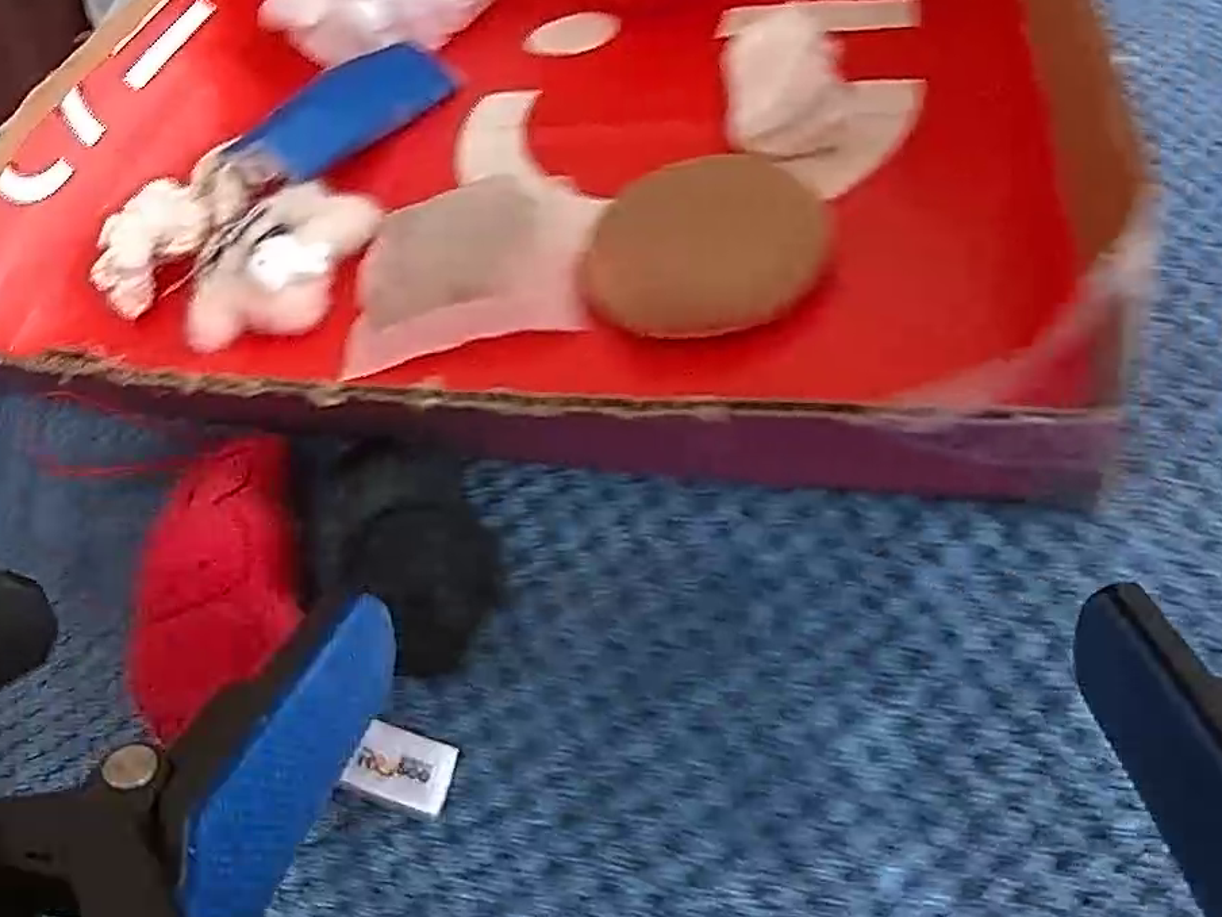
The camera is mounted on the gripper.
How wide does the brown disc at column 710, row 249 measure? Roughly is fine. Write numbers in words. Six centimetres
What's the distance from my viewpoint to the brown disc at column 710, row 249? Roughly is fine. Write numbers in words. Eighteen centimetres
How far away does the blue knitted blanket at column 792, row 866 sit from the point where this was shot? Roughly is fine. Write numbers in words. Eleven centimetres
